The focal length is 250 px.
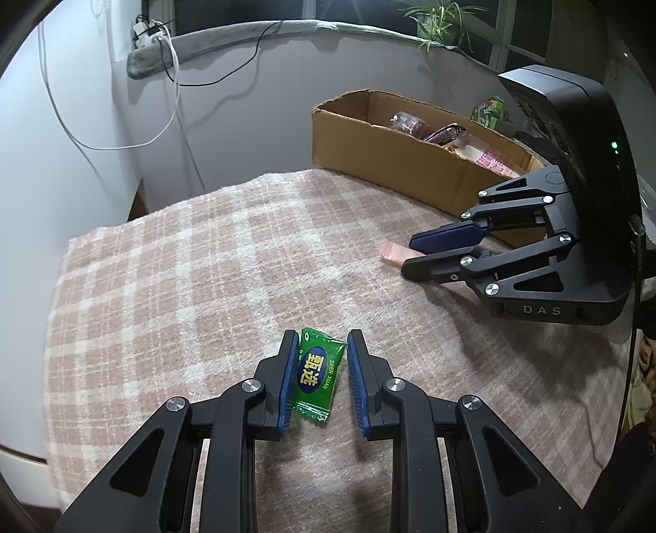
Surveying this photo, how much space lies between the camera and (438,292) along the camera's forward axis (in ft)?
0.526

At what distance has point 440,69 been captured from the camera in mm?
532

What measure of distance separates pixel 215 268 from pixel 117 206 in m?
0.375

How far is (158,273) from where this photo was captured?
0.156m

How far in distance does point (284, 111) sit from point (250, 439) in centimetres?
64.6

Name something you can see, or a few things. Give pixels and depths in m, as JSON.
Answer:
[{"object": "pink plaid cloth", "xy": [205, 267], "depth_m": 0.162}, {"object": "green snack packet", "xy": [315, 376], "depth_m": 0.110}, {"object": "pink packet", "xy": [396, 255], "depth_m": 0.171}]

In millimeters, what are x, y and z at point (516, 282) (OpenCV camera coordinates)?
(92, 5, 94)

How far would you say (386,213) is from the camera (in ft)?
0.678

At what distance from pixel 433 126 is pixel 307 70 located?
37.5cm

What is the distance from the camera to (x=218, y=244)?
0.176m

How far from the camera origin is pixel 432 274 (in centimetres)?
14.5

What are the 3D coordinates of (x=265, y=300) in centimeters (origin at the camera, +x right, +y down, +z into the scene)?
(-3.5, 1.7, 15.1)

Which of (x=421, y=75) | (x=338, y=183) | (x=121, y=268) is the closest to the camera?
(x=121, y=268)

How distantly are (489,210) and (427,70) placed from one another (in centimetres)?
71.9

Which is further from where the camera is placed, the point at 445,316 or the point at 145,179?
the point at 145,179

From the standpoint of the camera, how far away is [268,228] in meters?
0.187

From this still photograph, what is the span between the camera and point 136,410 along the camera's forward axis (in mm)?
99

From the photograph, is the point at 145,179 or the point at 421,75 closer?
the point at 145,179
